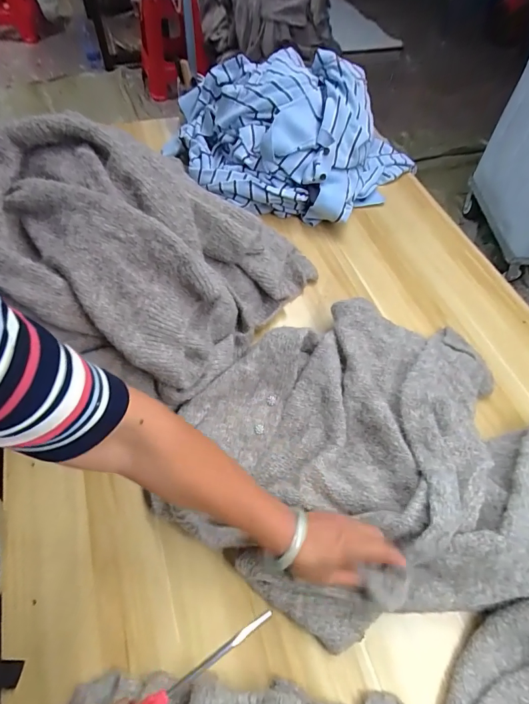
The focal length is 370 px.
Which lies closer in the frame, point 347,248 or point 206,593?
point 206,593

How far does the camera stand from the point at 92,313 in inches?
20.10

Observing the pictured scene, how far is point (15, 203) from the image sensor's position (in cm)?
55.1

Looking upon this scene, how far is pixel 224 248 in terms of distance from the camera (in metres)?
0.628

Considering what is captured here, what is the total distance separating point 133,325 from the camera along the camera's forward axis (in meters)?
0.534

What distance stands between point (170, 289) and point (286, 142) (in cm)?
46.8

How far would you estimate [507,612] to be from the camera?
1.532ft

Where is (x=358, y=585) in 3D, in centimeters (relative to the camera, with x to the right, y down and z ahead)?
(10.9, 27.3, 43.7)

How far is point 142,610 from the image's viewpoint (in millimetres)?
482

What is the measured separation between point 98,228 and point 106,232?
11 mm

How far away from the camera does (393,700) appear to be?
1.434 feet

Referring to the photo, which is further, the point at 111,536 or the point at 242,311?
the point at 242,311

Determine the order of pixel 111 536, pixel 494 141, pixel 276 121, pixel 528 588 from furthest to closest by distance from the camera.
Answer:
pixel 494 141 > pixel 276 121 > pixel 111 536 > pixel 528 588

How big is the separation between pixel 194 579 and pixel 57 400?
351mm

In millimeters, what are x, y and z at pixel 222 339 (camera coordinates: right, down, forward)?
(-71, -21, 624)

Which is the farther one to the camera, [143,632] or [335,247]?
[335,247]

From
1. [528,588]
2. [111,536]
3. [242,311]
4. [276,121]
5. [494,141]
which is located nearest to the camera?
[528,588]

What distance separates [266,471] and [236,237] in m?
0.374

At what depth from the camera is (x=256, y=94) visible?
2.726ft

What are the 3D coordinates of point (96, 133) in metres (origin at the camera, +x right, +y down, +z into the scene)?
(-0.240, -0.313, 0.535)

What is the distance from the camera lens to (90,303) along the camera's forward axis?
1.664 feet

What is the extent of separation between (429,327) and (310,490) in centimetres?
41.7

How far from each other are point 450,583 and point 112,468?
0.416 meters
